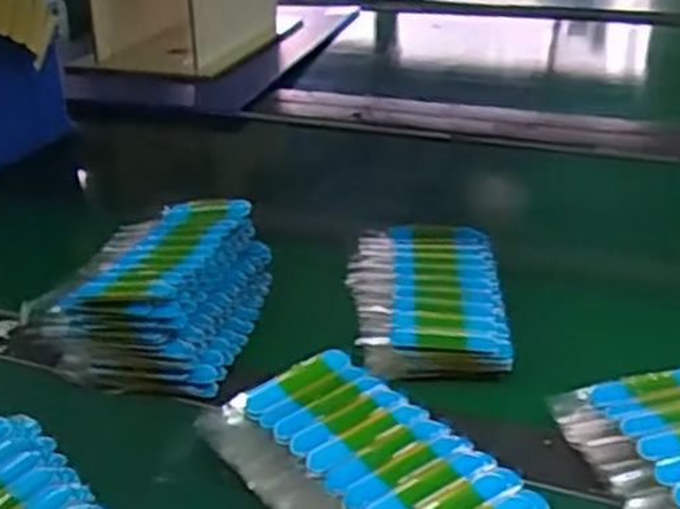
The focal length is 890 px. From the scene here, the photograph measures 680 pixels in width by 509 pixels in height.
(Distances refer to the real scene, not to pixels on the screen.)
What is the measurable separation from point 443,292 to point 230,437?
17.9 cm

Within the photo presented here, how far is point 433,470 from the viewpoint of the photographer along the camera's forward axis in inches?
15.71

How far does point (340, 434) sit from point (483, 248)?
23.9 cm

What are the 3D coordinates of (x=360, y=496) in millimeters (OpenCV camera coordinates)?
(9, 105, 386)

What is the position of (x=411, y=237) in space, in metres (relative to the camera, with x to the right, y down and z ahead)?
(0.050, -0.012, 0.631)

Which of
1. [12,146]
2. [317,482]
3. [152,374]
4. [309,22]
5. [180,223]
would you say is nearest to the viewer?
[317,482]

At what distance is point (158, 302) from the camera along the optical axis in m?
0.500

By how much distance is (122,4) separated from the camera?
1088 mm

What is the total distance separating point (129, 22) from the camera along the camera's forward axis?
1.097 m

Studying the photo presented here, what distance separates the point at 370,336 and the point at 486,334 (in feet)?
0.223

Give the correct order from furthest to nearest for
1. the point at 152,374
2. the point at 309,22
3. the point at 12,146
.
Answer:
the point at 309,22, the point at 12,146, the point at 152,374

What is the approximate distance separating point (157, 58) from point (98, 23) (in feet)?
0.294

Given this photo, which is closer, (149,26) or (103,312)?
(103,312)

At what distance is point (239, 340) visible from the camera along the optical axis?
0.555 metres

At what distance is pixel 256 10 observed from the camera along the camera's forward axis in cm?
113.0

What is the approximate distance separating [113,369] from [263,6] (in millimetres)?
751

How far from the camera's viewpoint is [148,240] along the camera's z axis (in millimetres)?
581

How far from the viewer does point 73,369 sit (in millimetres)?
509

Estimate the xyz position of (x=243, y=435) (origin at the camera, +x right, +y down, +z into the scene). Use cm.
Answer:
(-4.9, 9.3, 45.2)

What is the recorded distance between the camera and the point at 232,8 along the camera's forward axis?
106.2 cm

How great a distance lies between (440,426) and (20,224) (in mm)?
507

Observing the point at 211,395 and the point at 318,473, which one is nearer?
the point at 318,473

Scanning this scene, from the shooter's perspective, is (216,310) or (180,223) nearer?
(216,310)
